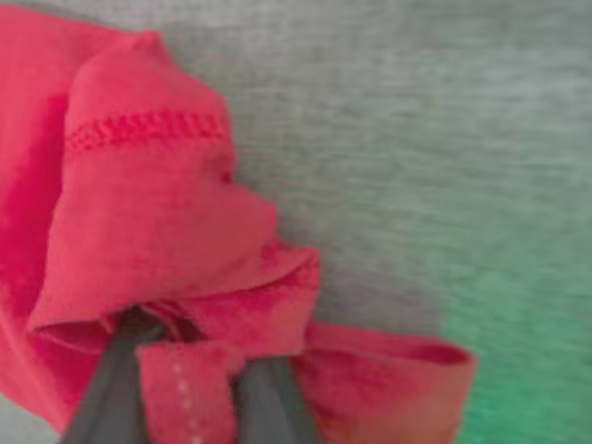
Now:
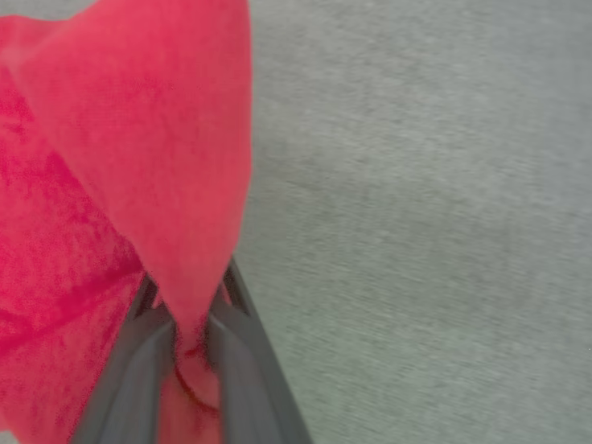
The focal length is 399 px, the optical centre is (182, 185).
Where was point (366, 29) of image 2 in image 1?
out of view
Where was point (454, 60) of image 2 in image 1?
out of view
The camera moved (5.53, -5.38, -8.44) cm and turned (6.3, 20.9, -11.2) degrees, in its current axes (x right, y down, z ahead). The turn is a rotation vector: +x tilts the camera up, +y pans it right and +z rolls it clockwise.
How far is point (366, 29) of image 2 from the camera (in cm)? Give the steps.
Match in image 1: out of view, so can't triangulate
Estimated depth ≈ 17.3 cm
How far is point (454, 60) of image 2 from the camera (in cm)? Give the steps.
Match in image 1: out of view, so can't triangulate
Estimated depth ≈ 16.9 cm
